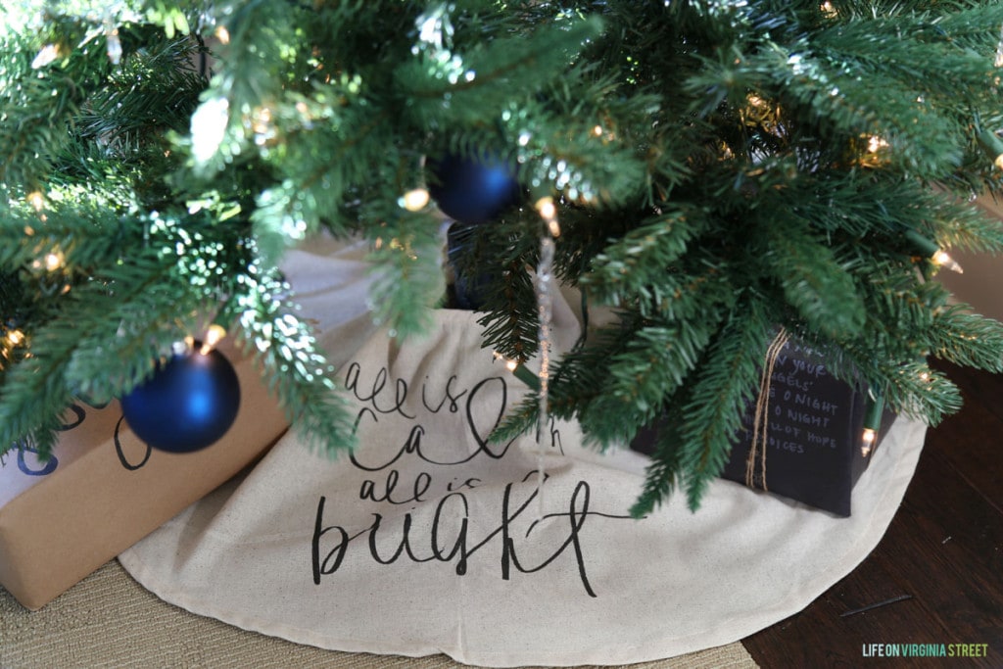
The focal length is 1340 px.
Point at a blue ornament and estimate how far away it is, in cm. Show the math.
Pixel: (184, 403)
Edge pixels: (132, 431), (236, 373)
Span in the image = sqrt((236 - 132)^2 + (431 - 373)^2) = 119 px
Actual span ≈ 7.6 cm
Distance from the camera = focal length * actual span / span in the image = 1340 * 7.6 / 119 = 85.6 cm
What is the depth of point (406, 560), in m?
1.290
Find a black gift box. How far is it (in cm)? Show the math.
Pixel: (801, 435)
Edge pixels: (631, 448), (889, 425)
Span in the image = sqrt((889 - 631)^2 + (448 - 425)^2) = 259 px
Actual span ≈ 25.4 cm
Distance from the camera = focal length * actual span / span in the image = 1340 * 25.4 / 259 = 131.4 cm
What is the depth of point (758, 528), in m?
1.327
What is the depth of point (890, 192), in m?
0.898
